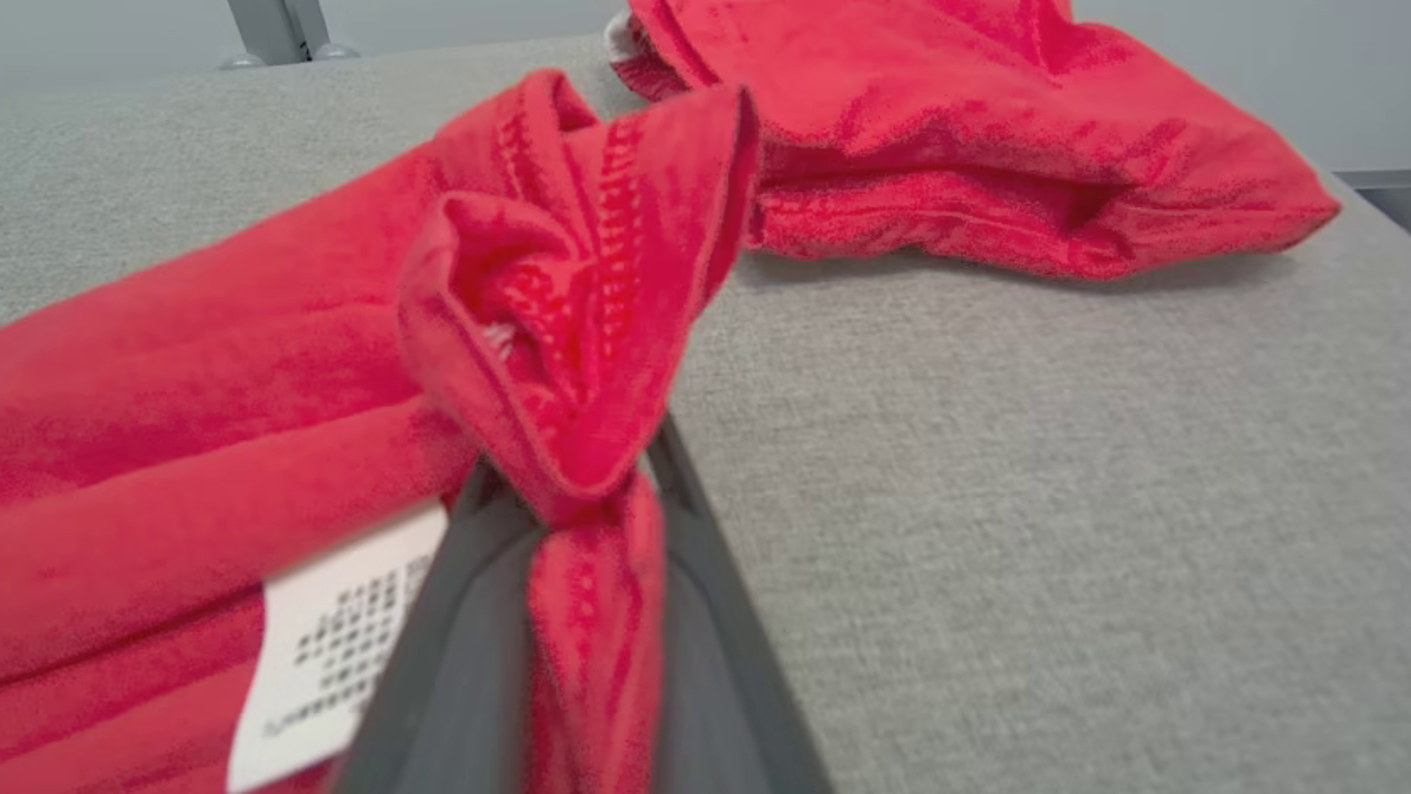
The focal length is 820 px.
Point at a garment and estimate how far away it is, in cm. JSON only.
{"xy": [990, 135], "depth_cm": 19.3}
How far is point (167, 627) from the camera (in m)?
0.13
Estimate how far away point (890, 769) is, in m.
0.13
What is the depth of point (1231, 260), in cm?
21.3
